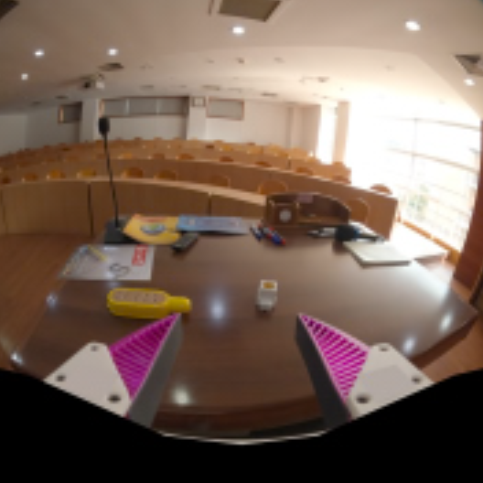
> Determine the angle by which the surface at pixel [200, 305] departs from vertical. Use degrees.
90°
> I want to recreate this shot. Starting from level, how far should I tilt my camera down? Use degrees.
23°
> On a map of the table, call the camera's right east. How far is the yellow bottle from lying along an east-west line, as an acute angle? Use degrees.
9°
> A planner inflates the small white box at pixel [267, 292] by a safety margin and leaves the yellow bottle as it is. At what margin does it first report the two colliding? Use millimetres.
151 millimetres
